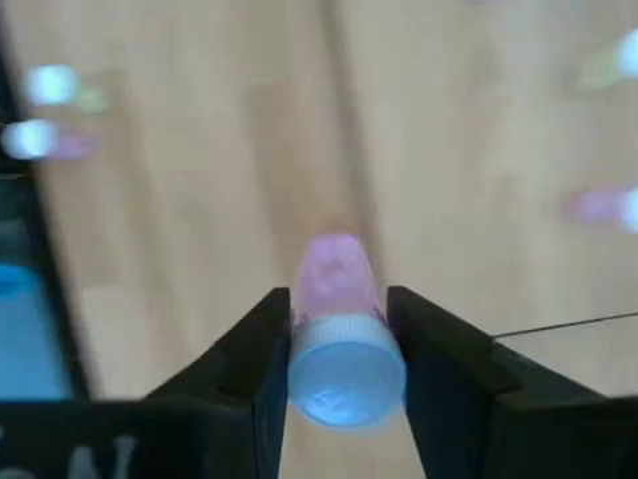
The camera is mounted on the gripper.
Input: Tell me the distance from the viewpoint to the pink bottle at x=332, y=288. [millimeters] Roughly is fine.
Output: Approx. 107 millimetres.
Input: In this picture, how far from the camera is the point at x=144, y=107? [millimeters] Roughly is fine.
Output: Approx. 355 millimetres.
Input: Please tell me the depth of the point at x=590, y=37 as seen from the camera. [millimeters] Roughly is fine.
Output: Approx. 303 millimetres.
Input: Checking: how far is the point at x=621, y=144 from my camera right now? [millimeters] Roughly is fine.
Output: Approx. 310 millimetres.
